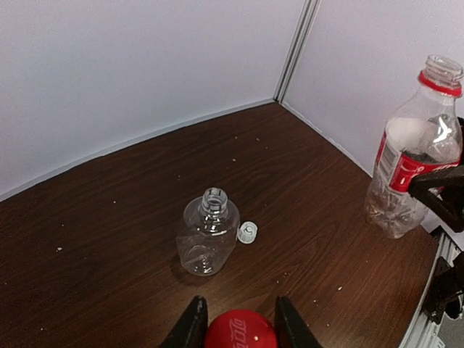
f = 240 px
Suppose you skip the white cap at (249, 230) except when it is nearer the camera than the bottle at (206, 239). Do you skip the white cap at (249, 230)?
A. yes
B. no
A
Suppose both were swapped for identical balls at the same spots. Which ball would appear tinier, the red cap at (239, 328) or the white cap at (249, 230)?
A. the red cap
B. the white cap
B
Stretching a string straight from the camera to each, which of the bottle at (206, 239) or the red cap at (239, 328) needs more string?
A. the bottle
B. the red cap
A
